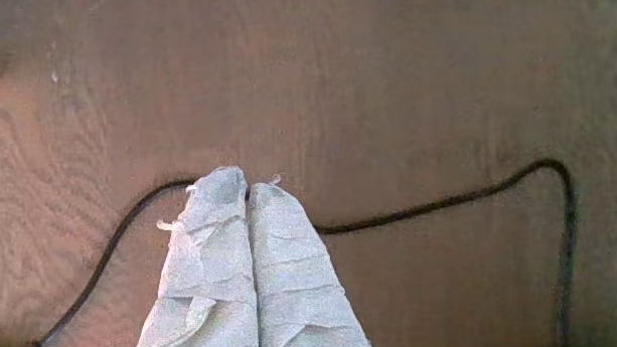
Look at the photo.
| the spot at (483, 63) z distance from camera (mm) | 757 |
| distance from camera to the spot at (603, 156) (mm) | 789 |
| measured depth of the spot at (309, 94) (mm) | 721 |
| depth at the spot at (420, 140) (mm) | 748 |
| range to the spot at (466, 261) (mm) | 764 |
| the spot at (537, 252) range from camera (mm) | 780 |
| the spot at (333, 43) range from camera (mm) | 724 |
